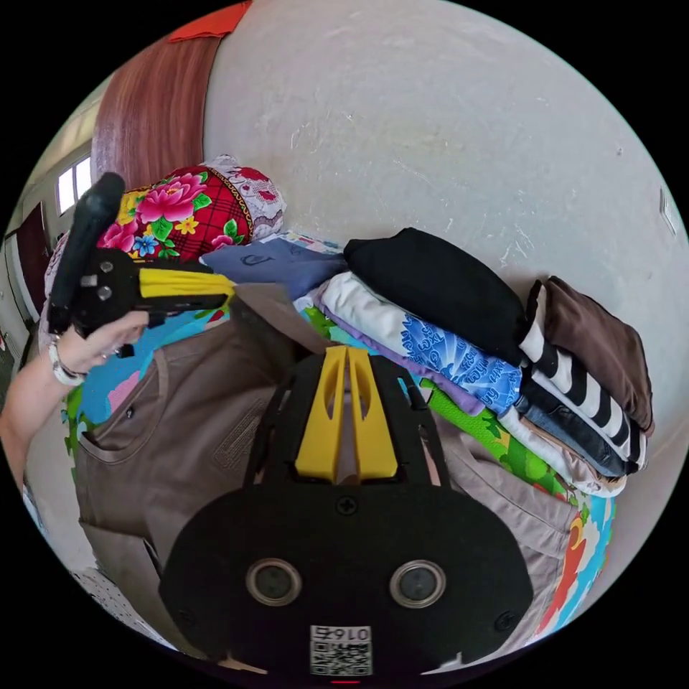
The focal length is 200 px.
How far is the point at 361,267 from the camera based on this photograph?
15.67 inches

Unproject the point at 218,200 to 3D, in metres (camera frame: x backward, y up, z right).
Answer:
(-0.554, 0.577, -0.501)

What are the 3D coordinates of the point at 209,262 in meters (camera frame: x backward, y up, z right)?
(-0.564, 0.303, -0.479)

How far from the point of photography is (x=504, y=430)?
33.7 cm

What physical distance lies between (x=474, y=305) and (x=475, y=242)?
1.256 feet

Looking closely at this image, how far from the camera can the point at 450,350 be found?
0.314 m

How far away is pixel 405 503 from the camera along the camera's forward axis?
44mm

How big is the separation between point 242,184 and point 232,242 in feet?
0.929

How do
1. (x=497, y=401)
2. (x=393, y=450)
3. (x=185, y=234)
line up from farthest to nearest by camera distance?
(x=185, y=234)
(x=497, y=401)
(x=393, y=450)

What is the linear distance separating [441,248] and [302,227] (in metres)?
0.686

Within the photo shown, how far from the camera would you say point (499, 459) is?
29.3cm

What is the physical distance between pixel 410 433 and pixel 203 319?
0.551 metres

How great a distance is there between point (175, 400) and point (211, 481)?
168 millimetres

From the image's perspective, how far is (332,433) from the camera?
70 millimetres

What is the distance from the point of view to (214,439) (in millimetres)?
263

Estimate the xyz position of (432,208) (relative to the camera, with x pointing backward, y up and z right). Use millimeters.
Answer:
(-530, 461, 276)

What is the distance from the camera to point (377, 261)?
386mm

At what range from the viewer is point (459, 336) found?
0.322 m

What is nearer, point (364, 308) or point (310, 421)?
point (310, 421)

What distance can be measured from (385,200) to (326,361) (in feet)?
2.430

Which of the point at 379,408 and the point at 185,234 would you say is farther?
the point at 185,234

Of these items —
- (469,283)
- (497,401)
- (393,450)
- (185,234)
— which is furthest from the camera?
(185,234)

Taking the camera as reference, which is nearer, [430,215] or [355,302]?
[355,302]
